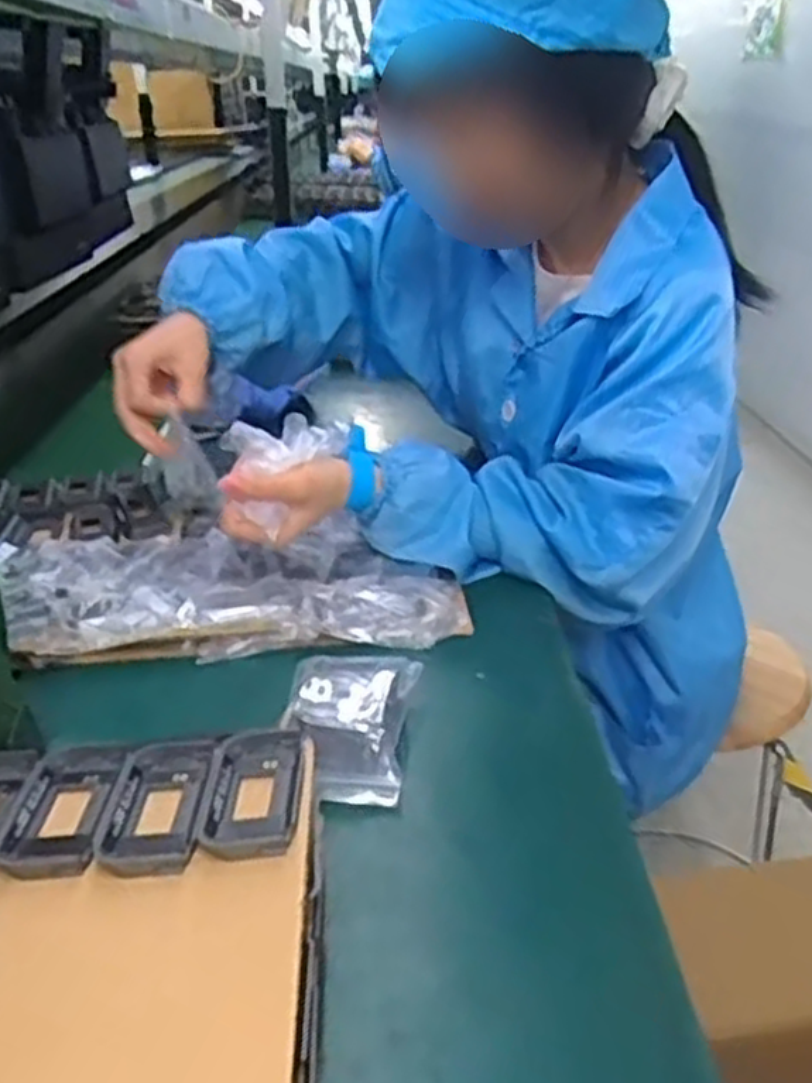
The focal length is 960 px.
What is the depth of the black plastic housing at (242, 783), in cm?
41.9
